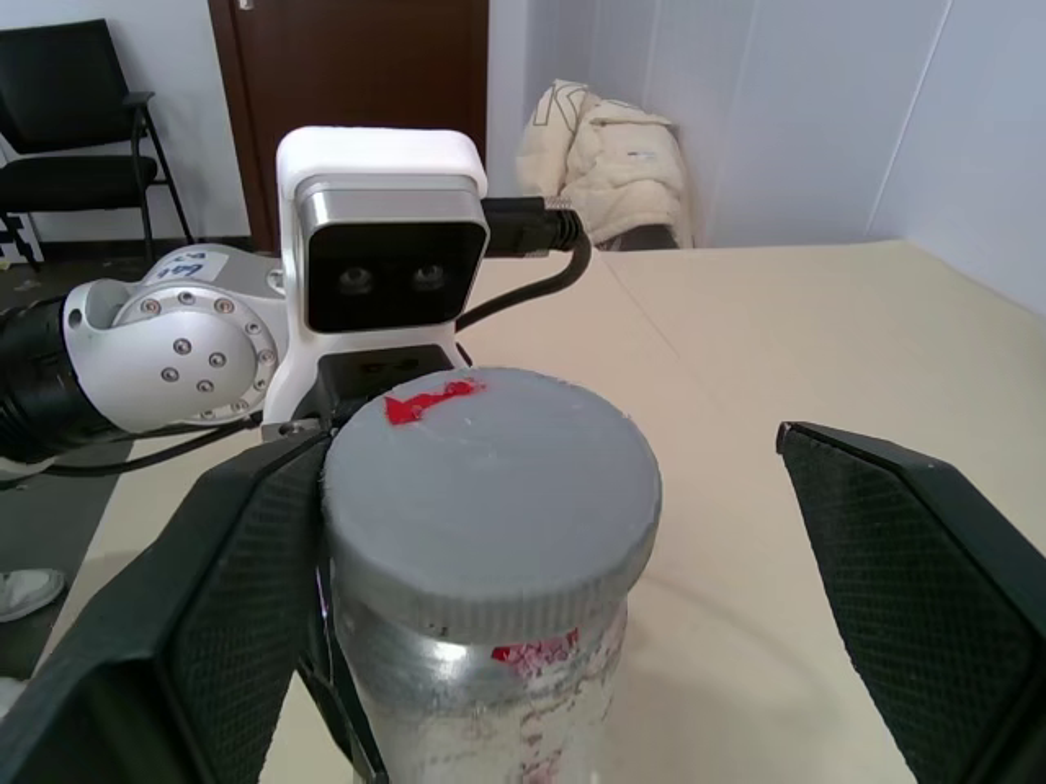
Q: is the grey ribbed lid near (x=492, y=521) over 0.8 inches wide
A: Yes.
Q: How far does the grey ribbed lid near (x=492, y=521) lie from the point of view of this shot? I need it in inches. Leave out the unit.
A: 3.2
